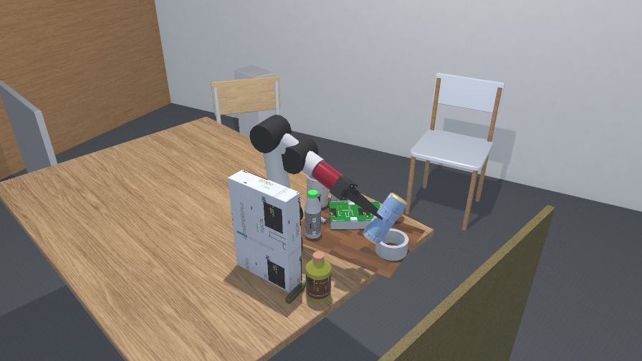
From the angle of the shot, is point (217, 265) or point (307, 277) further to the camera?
point (217, 265)

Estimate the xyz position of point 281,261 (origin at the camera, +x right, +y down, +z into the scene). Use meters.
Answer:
(-0.105, 0.216, 1.282)

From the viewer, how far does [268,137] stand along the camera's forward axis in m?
1.260

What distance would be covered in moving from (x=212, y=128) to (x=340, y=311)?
43.75 inches

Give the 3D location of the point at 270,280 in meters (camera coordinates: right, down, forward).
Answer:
(-0.143, 0.282, 1.353)

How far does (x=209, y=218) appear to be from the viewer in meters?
1.633

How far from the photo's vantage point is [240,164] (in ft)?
6.449

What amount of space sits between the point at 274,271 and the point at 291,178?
60.3 centimetres

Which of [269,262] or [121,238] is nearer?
[269,262]

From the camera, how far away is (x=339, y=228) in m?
1.577

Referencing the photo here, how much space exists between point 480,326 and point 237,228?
0.684 meters

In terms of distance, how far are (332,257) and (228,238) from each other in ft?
1.130

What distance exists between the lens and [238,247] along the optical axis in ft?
4.536

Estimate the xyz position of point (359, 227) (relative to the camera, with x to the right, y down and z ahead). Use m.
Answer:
(0.126, 0.154, 1.577)

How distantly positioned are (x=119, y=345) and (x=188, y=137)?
3.886 feet

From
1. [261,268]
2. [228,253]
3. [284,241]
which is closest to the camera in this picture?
[284,241]

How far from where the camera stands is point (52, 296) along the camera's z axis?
250.9cm

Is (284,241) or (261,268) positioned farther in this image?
(261,268)

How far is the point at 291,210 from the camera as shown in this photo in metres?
1.204

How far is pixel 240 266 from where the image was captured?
4.648ft

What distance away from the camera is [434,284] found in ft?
8.543

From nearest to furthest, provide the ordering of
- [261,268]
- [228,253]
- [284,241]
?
[284,241] → [261,268] → [228,253]

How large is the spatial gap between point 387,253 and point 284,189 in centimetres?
40.9
